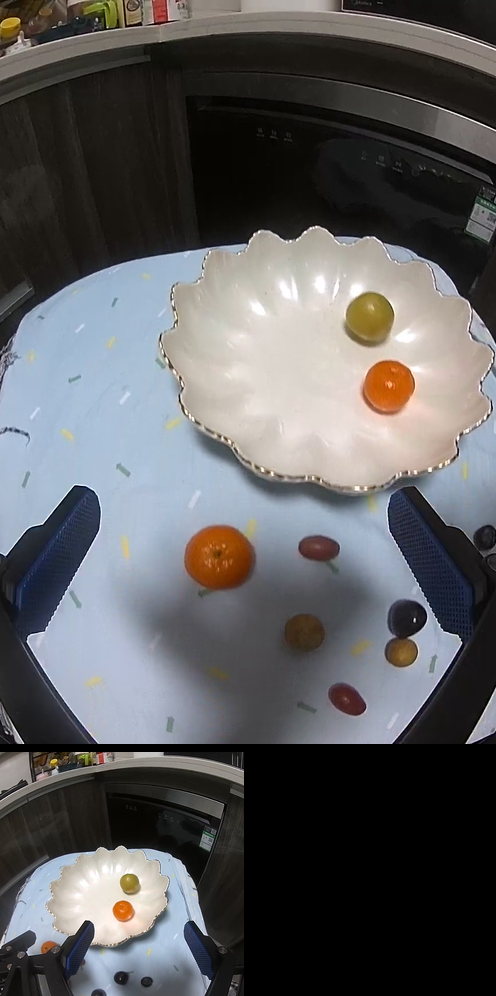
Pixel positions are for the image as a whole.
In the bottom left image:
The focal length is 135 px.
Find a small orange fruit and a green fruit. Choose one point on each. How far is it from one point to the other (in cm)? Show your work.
Small orange fruit: pixel (123, 910), depth ≈ 27.5 cm
Green fruit: pixel (129, 882), depth ≈ 31.5 cm
Gap in the image plane ≈ 5.8 cm
Depth gap = 31.5 - 27.5 = 4.0 cm
Distance = √(gap in the image plane² + depth gap²) = √(5.8² + 4.0²) = 7.0 cm
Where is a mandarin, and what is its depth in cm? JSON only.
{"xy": [47, 946], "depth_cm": 21.5}
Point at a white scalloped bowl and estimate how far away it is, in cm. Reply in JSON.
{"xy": [79, 891], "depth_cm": 34.8}
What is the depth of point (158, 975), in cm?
21.3
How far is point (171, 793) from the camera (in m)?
0.366
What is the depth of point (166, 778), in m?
0.342
